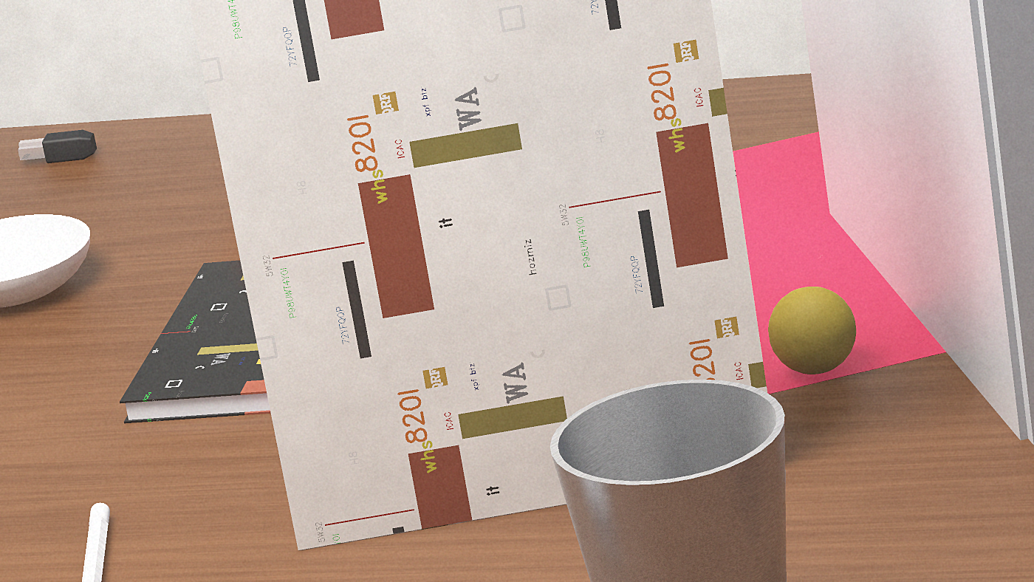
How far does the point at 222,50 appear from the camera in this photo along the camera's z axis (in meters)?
1.569

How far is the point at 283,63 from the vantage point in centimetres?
157.3

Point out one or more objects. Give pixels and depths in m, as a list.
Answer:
- ball (812, 330): 1.718 m

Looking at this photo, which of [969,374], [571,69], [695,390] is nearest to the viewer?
[695,390]

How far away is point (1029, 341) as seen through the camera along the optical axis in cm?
162.3

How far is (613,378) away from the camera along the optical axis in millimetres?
1637

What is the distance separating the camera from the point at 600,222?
5.281 feet

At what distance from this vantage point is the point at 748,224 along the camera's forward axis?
1918mm

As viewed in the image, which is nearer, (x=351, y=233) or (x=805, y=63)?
(x=351, y=233)

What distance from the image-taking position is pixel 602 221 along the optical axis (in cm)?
160.9

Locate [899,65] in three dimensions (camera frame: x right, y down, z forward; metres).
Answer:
(0.170, -0.100, 1.709)

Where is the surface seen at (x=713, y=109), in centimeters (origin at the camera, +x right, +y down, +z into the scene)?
(8.1, -7.5, 159.4)

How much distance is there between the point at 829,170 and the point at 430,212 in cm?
34.8

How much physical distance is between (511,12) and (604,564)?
25.7cm

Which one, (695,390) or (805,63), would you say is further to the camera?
(805,63)

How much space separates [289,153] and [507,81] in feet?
0.311

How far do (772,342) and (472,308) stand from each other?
0.176m

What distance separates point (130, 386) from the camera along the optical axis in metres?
1.822
